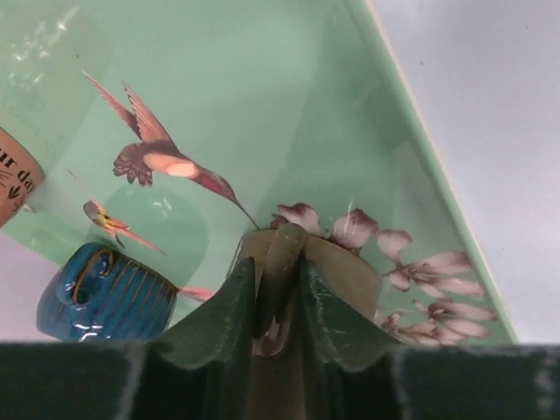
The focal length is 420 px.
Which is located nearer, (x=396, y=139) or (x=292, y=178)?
(x=396, y=139)

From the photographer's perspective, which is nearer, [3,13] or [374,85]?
[374,85]

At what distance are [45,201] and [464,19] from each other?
0.246 metres

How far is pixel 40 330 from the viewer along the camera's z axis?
269 millimetres

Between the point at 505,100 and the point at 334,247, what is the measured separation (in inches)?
3.38

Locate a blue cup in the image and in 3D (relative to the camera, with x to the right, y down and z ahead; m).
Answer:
[103, 294], at (-0.110, 0.053, 0.263)

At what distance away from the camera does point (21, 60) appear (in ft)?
0.452

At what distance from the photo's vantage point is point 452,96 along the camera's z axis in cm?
9.4

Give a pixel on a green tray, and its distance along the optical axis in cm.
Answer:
[261,81], 10.7 cm

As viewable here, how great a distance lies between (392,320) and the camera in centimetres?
21.0

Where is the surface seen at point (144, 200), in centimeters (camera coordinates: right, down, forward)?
(-6.3, -0.4, 19.6)

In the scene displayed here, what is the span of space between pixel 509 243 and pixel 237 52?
3.94 inches

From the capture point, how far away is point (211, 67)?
0.110 m

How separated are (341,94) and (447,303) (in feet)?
0.368

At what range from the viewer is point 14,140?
0.191 metres

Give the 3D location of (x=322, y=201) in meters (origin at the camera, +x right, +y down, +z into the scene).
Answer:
(0.014, -0.003, 0.143)

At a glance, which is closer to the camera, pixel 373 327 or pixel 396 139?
pixel 373 327

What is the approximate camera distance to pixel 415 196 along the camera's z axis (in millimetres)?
124

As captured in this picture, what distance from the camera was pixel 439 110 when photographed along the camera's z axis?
9.8 cm
